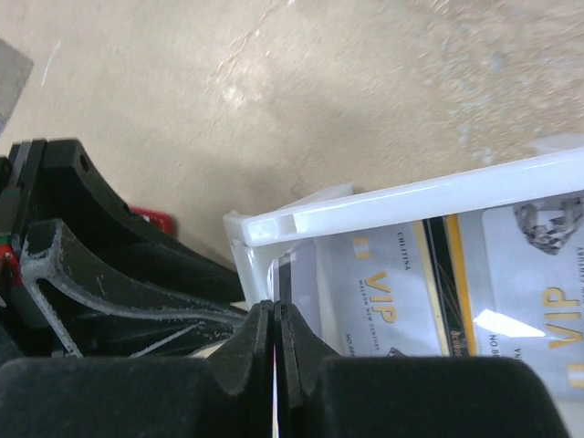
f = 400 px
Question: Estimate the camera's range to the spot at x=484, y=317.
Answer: 17.4 cm

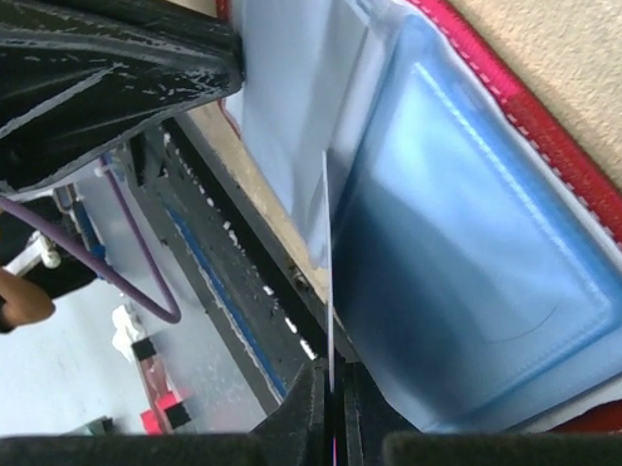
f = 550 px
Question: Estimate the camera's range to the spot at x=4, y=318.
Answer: 162.9 cm

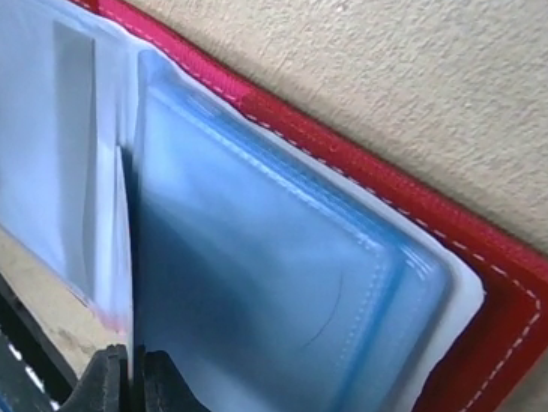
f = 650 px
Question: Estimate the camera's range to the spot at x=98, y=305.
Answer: 18.7 cm

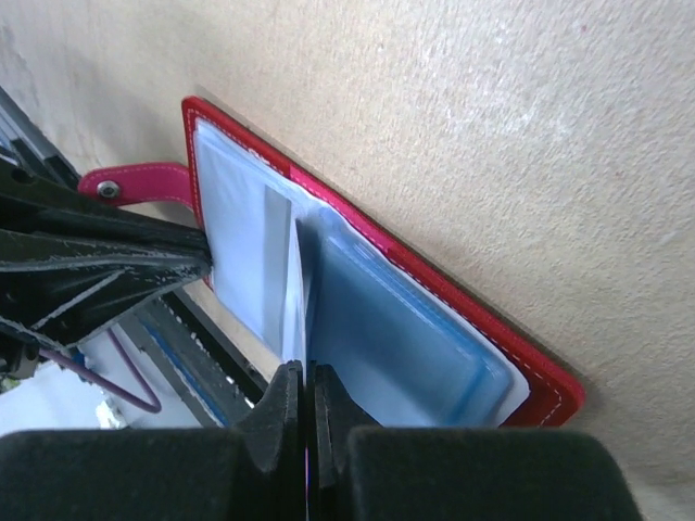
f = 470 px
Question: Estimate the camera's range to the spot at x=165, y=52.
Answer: 17.7 cm

